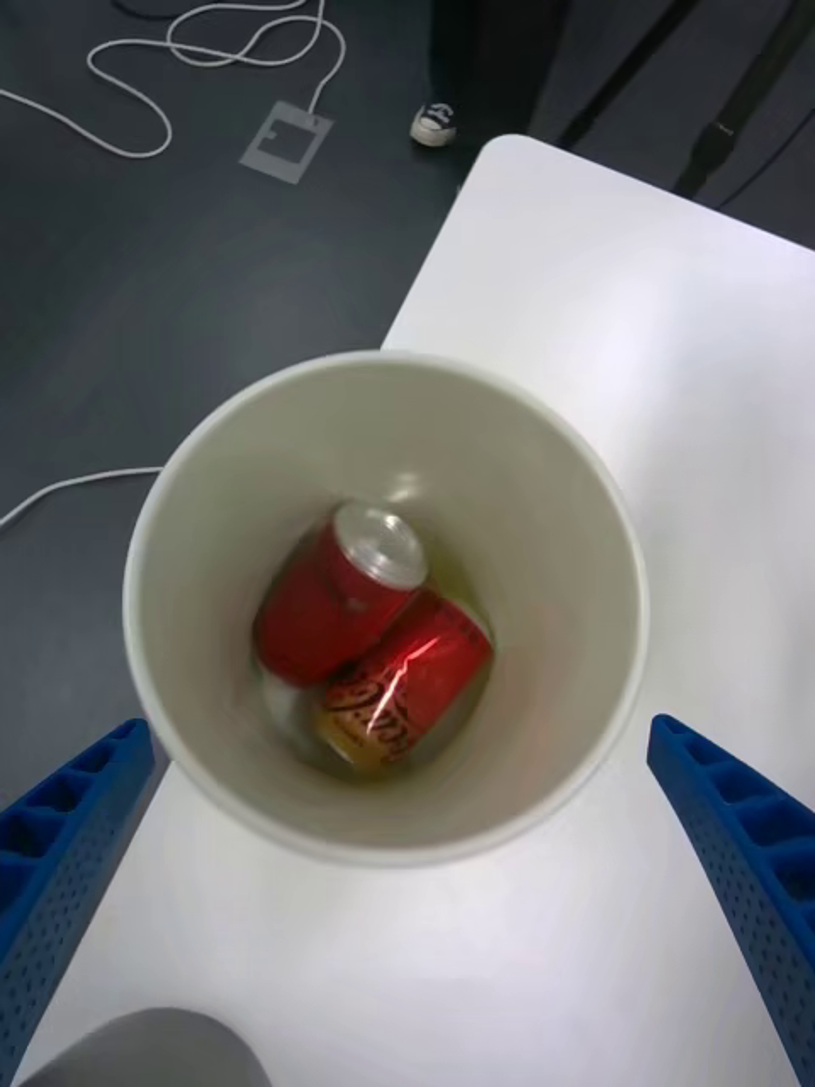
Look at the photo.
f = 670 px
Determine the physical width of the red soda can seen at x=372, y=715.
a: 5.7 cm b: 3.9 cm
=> a
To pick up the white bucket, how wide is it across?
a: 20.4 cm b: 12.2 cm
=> a
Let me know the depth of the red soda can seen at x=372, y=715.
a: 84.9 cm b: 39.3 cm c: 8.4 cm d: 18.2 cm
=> b
